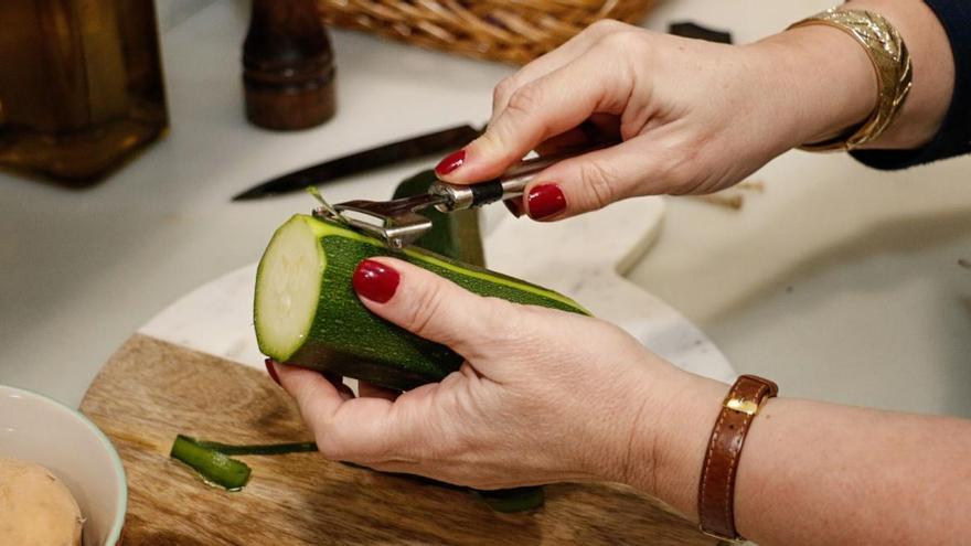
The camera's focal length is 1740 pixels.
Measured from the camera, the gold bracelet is 78.1 cm away.
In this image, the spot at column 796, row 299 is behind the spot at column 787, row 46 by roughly 12.2 cm.
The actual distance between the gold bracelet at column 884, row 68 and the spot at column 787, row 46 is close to 5.0 cm.
